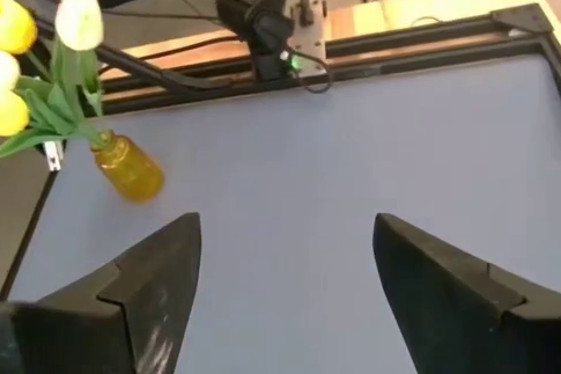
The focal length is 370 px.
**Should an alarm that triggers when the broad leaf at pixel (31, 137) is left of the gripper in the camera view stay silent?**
no

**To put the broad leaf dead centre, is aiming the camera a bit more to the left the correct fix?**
yes

